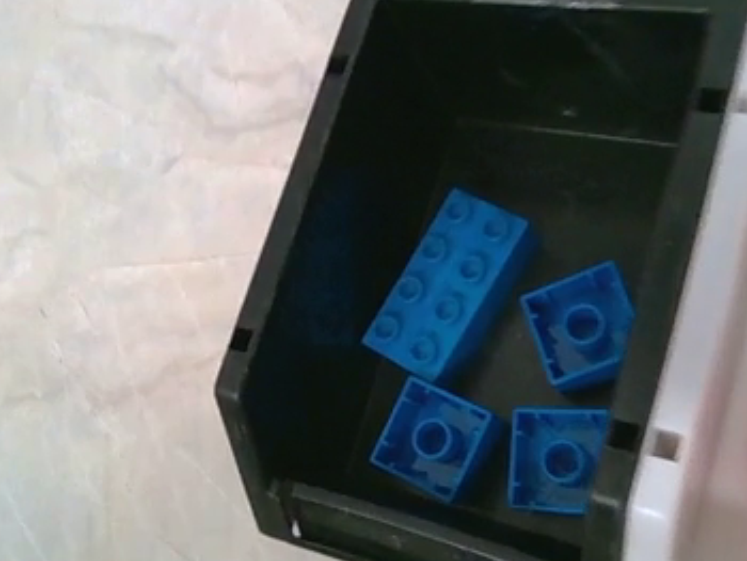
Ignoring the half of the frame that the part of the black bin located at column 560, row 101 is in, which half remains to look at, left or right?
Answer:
left
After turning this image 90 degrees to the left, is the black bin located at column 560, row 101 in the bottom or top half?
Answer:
top
